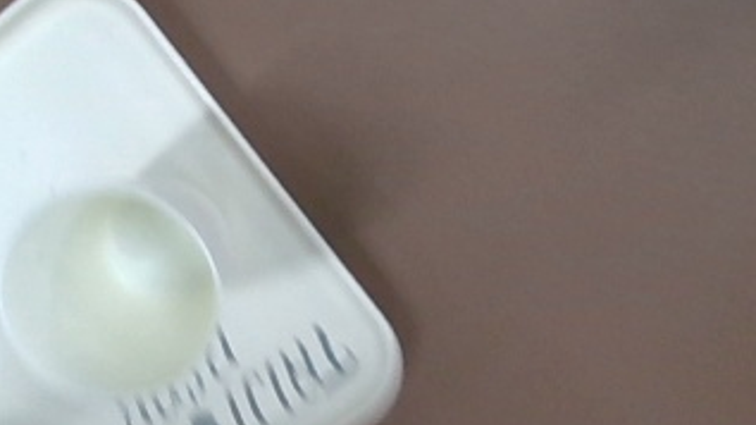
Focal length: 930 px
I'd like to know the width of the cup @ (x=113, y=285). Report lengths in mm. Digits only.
87
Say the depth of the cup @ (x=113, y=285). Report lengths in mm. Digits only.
396
